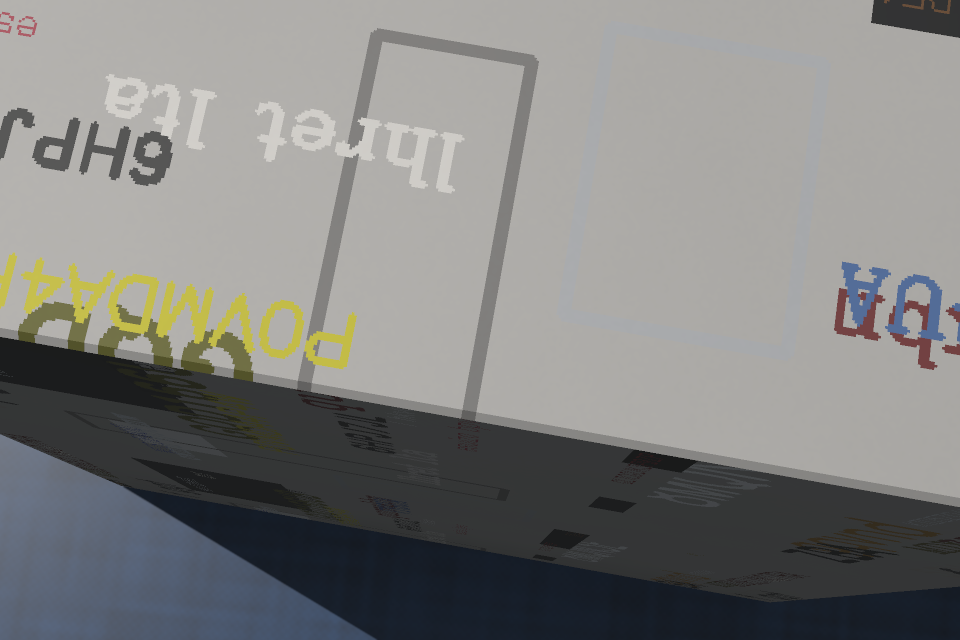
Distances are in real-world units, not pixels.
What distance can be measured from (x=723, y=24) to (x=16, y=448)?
266 mm

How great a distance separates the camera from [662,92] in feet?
0.48

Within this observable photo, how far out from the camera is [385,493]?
0.24 m

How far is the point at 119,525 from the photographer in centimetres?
35.5

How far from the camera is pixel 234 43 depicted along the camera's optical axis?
0.482 ft

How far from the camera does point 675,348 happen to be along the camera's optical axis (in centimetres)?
14.0

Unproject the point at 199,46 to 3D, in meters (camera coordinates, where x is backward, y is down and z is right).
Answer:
(-0.147, -0.030, -0.030)

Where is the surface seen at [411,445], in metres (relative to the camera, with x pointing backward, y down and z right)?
(-0.168, 0.015, -0.008)

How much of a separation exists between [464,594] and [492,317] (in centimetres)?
22.4

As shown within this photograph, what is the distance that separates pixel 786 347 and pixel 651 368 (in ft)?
0.05

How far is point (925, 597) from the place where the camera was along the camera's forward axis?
355 millimetres

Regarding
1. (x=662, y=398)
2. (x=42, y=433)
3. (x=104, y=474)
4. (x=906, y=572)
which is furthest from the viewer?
(x=104, y=474)

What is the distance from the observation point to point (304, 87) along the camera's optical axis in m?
0.15

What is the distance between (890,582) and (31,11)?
0.17 metres

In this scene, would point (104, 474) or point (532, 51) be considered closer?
point (532, 51)

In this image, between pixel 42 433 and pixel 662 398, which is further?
pixel 42 433

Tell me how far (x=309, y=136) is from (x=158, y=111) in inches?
0.65

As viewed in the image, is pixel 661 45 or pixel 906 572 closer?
pixel 661 45

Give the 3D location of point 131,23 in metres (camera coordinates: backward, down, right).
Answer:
(-0.147, -0.032, -0.038)

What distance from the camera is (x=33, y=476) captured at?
0.36 metres

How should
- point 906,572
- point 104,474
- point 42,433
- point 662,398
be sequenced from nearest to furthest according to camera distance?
point 662,398 < point 906,572 < point 42,433 < point 104,474

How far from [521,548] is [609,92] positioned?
0.19 meters

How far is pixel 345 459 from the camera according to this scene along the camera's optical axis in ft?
0.65
